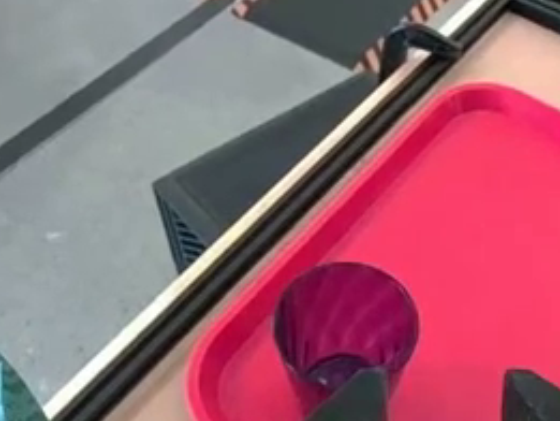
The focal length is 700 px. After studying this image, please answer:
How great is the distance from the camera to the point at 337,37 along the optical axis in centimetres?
237.9

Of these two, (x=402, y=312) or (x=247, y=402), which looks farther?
(x=247, y=402)

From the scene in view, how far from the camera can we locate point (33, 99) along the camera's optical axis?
7.298ft

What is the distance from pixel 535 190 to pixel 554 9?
31.1cm

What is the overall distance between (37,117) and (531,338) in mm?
1884

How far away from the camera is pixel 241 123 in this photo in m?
2.105

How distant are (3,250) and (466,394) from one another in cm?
155.0

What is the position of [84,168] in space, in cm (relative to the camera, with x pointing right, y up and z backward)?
(-52.2, 10.8, -201.7)

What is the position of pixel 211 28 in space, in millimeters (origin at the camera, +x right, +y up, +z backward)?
(-215, 595, -2430)

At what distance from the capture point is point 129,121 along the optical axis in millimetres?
2139

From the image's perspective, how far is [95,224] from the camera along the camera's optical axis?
6.160 ft

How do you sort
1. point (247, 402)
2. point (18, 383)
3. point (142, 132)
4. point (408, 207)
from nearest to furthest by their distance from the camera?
point (18, 383)
point (247, 402)
point (408, 207)
point (142, 132)

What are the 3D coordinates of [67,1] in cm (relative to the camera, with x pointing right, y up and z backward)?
(-70.6, 70.3, -256.9)

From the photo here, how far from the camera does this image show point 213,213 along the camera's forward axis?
114.3cm

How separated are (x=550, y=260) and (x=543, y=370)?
0.117 metres

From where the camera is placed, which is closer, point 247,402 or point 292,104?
point 247,402

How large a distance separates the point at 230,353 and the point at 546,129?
41.0 centimetres

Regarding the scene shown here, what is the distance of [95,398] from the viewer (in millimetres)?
536

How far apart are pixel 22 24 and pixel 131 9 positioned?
13.73 inches

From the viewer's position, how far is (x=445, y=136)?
724mm

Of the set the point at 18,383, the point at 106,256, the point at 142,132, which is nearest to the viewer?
the point at 18,383

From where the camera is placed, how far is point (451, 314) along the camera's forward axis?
22.76 inches
